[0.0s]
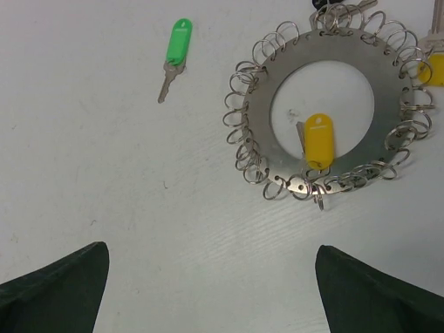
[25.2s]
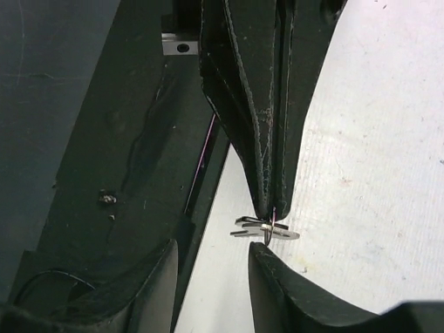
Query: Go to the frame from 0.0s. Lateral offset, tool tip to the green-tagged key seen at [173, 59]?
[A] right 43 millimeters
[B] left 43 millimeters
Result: B
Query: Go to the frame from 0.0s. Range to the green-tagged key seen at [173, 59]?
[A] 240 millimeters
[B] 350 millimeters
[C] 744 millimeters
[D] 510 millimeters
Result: B
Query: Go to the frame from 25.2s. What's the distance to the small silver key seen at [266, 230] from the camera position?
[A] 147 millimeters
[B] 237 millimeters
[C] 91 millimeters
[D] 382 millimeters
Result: A
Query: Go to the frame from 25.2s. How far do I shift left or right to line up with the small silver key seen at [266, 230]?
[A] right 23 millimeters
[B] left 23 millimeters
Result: A
